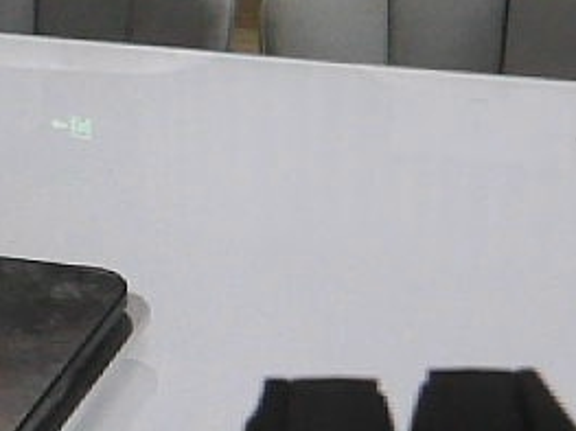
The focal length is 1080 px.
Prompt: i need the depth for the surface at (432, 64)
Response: 1.142 m

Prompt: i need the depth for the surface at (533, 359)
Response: 0.486 m

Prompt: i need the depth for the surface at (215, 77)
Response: 0.850 m

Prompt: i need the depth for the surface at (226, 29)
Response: 1.093 m

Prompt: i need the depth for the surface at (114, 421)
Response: 0.444 m

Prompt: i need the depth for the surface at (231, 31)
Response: 1.100 m

